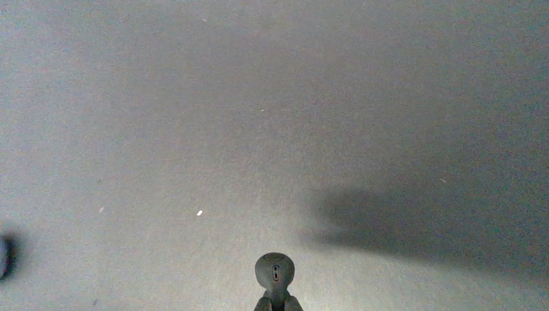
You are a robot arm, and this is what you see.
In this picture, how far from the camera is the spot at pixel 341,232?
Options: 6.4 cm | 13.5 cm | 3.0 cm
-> 13.5 cm
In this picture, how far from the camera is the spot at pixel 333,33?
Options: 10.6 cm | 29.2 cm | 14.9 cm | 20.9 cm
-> 14.9 cm
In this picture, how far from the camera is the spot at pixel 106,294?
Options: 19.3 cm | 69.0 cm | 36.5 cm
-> 19.3 cm
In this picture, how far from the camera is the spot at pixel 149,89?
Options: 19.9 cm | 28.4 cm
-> 19.9 cm
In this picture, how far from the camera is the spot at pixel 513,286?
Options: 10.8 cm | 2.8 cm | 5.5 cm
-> 10.8 cm
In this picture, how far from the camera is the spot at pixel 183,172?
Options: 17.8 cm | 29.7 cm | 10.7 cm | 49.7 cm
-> 17.8 cm
